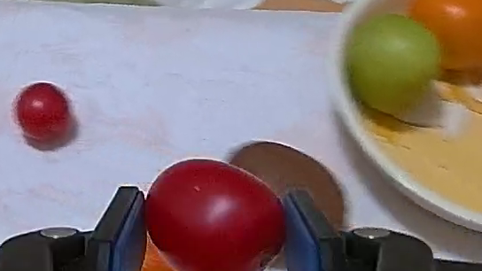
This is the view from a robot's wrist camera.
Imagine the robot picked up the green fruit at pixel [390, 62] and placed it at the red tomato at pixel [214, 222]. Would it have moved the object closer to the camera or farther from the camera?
Closer.
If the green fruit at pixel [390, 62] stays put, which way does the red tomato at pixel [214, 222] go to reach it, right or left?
Right.
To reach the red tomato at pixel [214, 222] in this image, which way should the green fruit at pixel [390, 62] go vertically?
Down.
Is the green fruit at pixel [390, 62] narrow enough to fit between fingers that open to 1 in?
No.
